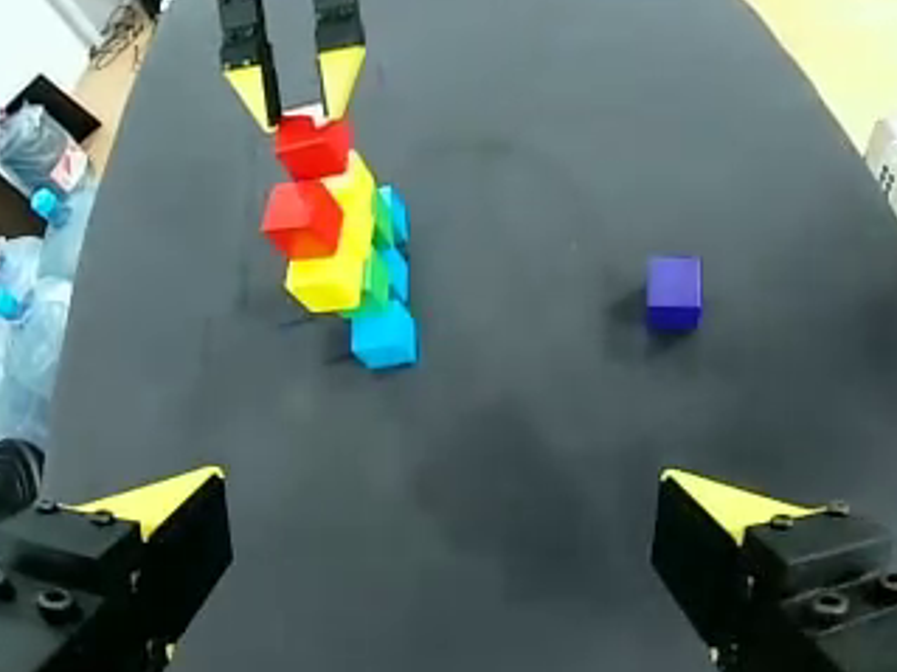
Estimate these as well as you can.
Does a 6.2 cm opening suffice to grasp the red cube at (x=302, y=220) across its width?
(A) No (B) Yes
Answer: B
